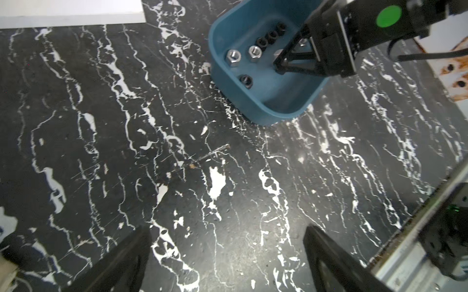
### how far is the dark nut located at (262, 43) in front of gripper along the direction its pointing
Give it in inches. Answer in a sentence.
Along the tool axis, the dark nut located at (262, 43) sits beyond the tool tip by 11.3 inches.

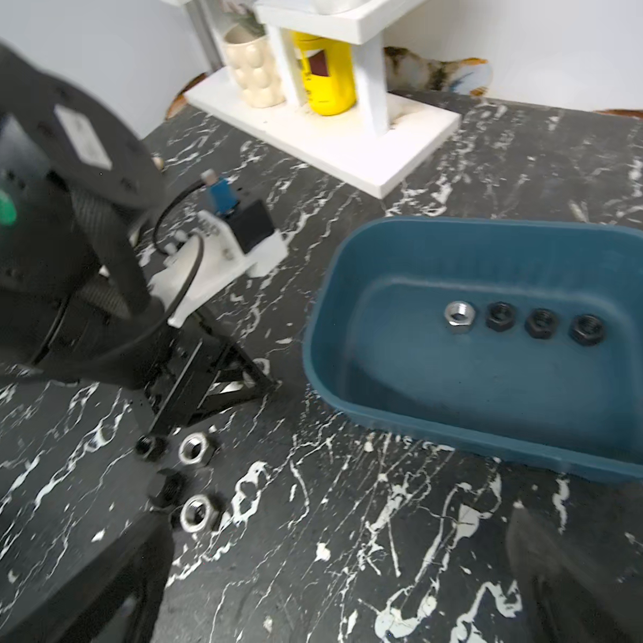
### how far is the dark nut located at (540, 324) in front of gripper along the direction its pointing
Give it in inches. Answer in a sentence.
Along the tool axis, the dark nut located at (540, 324) sits beyond the tool tip by 7.9 inches.

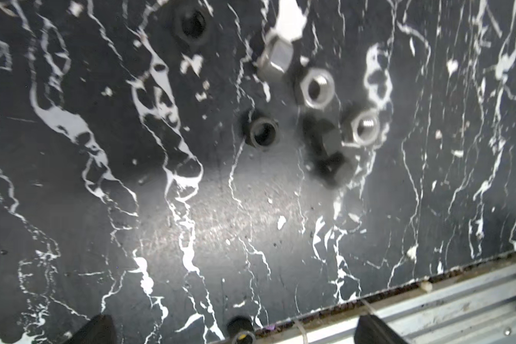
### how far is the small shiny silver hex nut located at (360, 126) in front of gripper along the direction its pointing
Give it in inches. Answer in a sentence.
Along the tool axis, the small shiny silver hex nut located at (360, 126) sits beyond the tool tip by 5.1 inches.

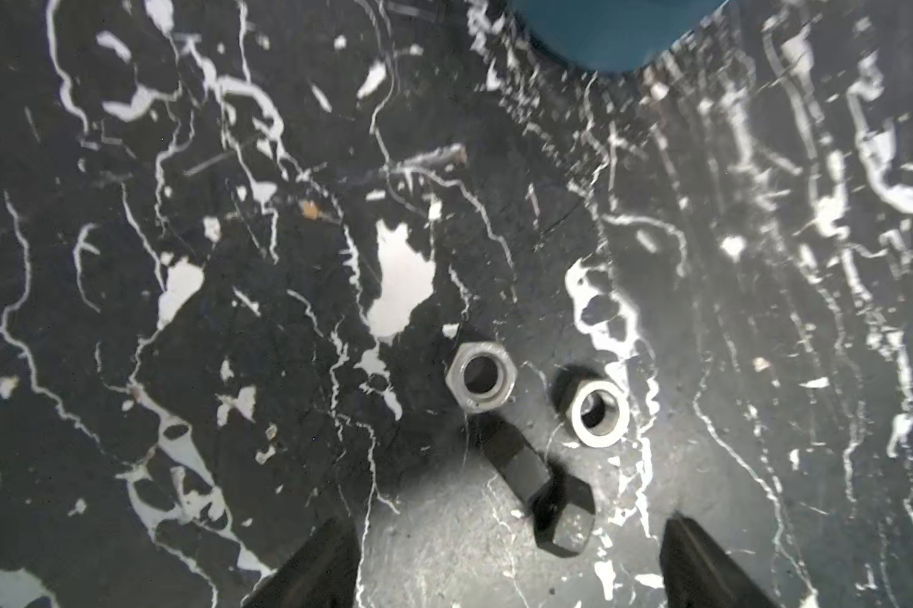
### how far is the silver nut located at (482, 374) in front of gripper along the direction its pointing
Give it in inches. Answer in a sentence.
Along the tool axis, the silver nut located at (482, 374) sits beyond the tool tip by 2.8 inches.

